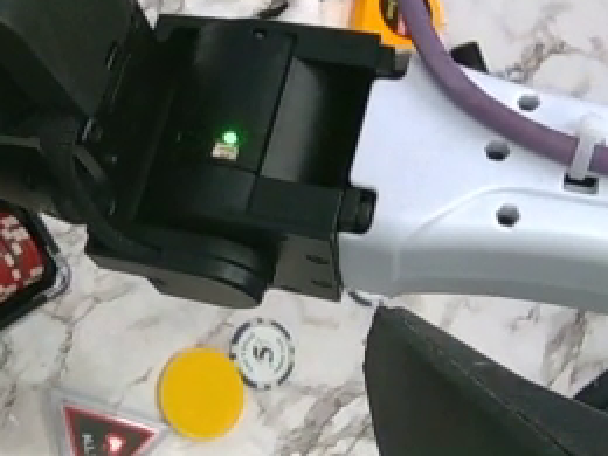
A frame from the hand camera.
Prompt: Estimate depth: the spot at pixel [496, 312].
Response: approximately 24.5 inches

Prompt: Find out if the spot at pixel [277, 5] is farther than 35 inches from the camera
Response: no

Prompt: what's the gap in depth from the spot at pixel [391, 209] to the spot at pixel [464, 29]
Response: approximately 15.6 inches

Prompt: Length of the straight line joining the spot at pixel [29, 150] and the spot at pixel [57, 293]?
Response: approximately 7.0 inches

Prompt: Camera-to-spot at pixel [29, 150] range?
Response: approximately 10.9 inches

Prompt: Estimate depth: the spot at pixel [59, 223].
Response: approximately 19.1 inches

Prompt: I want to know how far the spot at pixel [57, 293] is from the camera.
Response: approximately 17.4 inches

